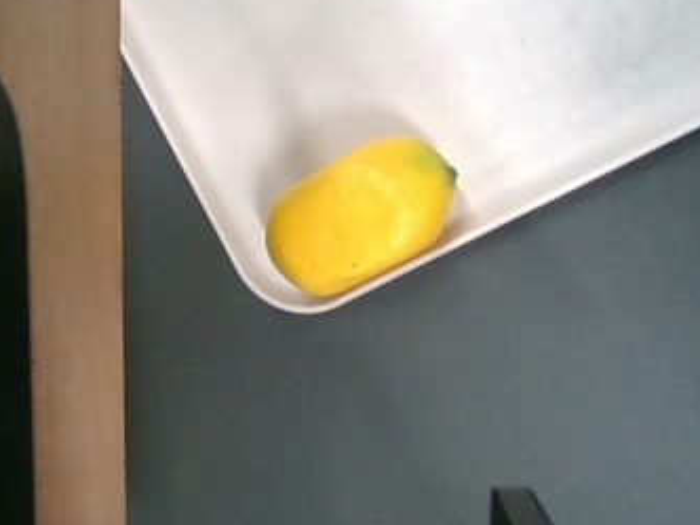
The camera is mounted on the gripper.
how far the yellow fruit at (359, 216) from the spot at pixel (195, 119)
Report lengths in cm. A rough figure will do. ~10 cm
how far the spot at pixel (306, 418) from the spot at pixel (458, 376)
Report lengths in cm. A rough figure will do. ~8 cm
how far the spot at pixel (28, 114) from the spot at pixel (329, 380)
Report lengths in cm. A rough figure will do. ~24 cm
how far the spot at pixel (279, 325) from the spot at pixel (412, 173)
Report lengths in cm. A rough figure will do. ~11 cm
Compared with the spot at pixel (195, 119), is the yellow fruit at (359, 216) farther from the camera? nope
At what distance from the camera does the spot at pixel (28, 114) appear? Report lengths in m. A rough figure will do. The camera is 0.17 m from the spot at pixel (28, 114).
